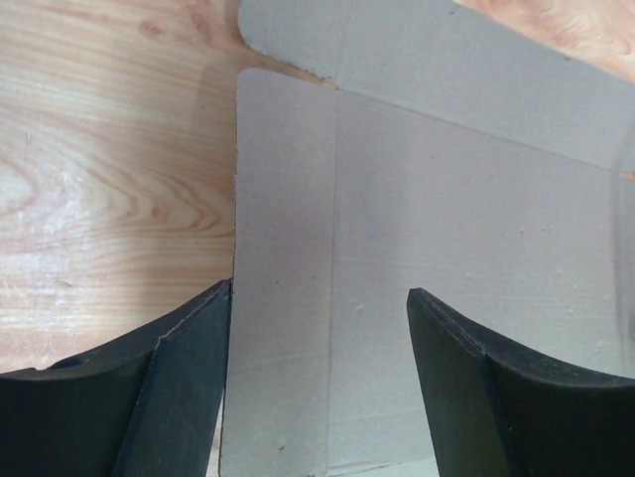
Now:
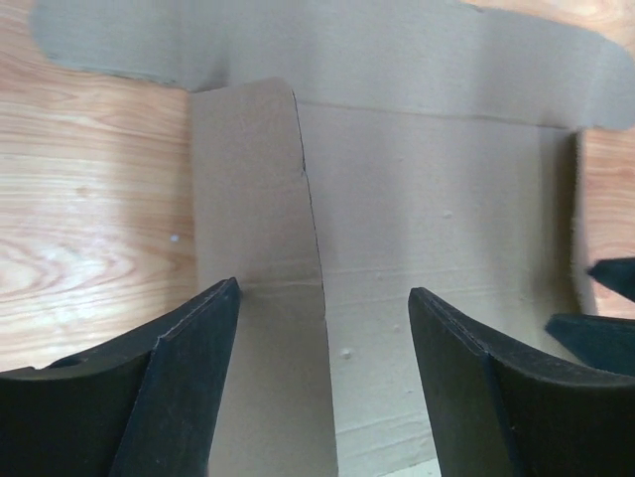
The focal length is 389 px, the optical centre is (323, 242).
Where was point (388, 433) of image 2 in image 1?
hidden
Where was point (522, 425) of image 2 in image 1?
on the gripper
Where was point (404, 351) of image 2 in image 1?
hidden
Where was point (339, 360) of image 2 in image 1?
hidden
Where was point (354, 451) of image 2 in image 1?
hidden
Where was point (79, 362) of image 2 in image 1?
on the gripper
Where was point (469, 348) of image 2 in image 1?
on the gripper
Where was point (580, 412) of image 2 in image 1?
on the gripper
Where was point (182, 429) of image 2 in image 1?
on the gripper
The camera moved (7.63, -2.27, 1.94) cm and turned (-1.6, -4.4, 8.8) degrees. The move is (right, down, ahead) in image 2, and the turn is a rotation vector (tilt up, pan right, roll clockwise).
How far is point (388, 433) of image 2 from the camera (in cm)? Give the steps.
Match in image 1: hidden, so can't triangulate
Estimated depth ≈ 19.6 cm
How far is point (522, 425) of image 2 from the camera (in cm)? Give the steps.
Match in image 1: it moves with the camera, so can't triangulate
Estimated depth ≈ 6.3 cm
